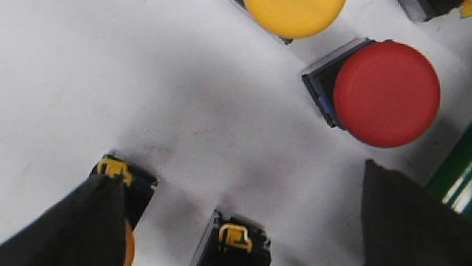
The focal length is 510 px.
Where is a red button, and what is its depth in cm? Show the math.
Location: (386, 85)
Edges: (334, 93), (439, 93)
Apparent size = 439 - 334 = 105 px
Real size ~ 3.8 cm
Depth = focal length * real size / apparent size = 510 * 3.8 / 105 = 18.5 cm
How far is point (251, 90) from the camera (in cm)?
26.0
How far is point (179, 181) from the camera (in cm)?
26.2
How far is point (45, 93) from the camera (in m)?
0.26
